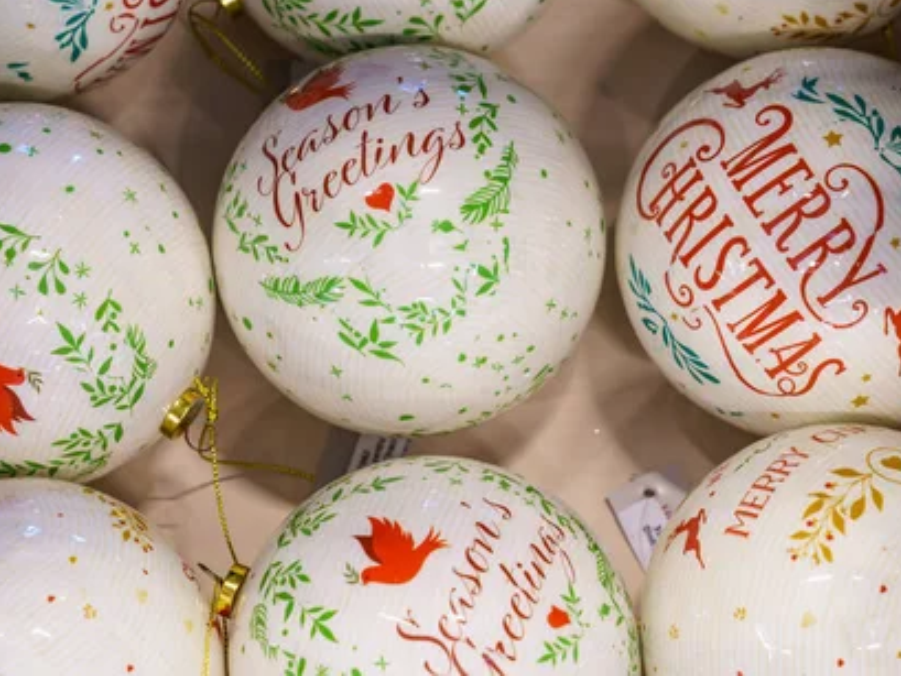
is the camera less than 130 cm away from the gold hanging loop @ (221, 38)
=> yes
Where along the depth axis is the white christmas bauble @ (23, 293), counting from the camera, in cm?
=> 44.9 cm
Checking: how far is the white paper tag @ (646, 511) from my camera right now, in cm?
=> 50.8 cm
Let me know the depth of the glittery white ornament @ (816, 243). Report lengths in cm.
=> 45.2 cm
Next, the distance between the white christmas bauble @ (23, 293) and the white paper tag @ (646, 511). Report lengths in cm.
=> 14.7 cm
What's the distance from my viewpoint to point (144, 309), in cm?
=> 46.1 cm
